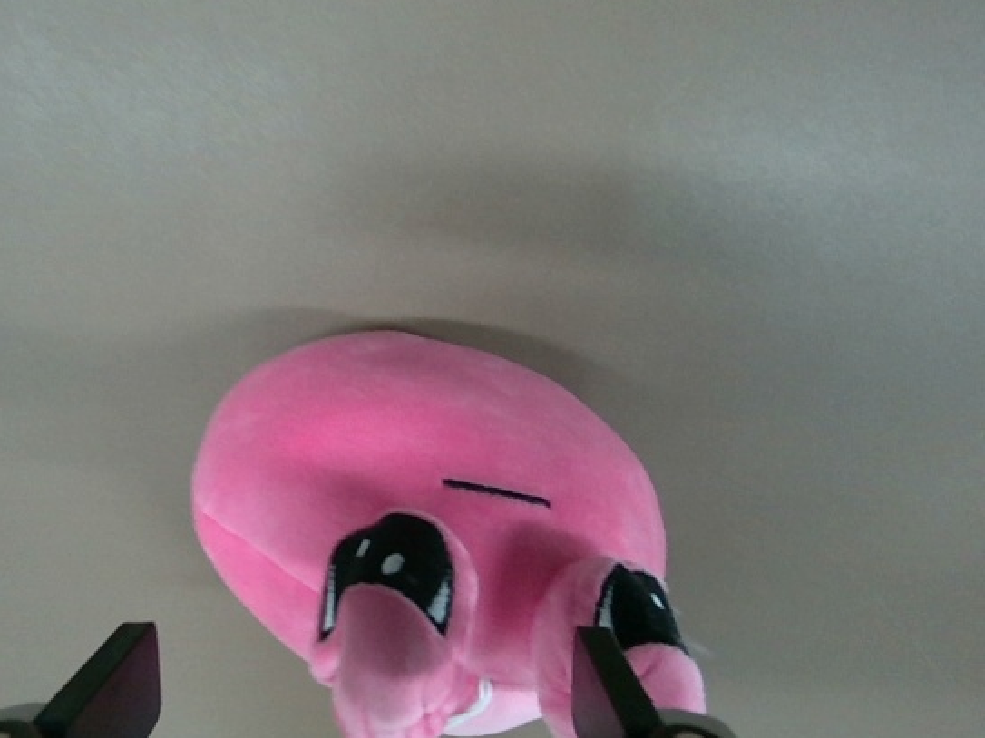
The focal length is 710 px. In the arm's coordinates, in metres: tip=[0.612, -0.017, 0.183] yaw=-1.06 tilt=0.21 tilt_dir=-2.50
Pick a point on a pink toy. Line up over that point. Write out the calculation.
Pink toy: pixel (414, 506)
Spot straight below the gripper: (367, 637)
Offset right in the picture: about 0.014 m
Offset up in the picture: about 0.011 m
Picture right, in the arm's axes = (cos(yaw), sin(yaw)) = (cos(-1.06), sin(-1.06)) = (0.489, -0.872)
Picture up, in the arm's axes = (-sin(yaw), cos(yaw)) = (0.872, 0.489)
Move = offset right * picture right + offset up * picture up = 0.014 * (0.489, -0.872) + 0.011 * (0.872, 0.489) = (0.016, -0.007) m
Target = tip + move = (0.612, -0.017) + (0.016, -0.007) = (0.628, -0.024) m
Distance to move = sqrt(0.016^2 + (-0.007)^2) = 0.017 m
Already lined up (within 0.02 m)? 0.017 < 0.02, so yes
